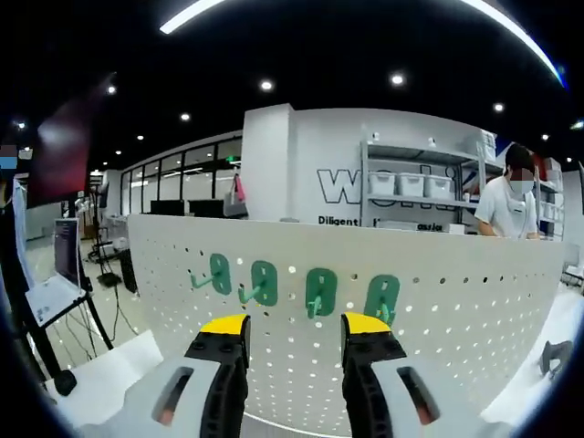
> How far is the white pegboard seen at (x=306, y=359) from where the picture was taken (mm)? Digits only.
166
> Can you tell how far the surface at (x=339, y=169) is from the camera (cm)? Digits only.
246.2
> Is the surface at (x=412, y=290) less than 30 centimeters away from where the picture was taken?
Yes
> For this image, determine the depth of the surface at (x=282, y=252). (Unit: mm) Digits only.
158
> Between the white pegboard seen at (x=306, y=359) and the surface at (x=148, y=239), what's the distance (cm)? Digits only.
26.9
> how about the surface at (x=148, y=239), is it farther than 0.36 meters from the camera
No
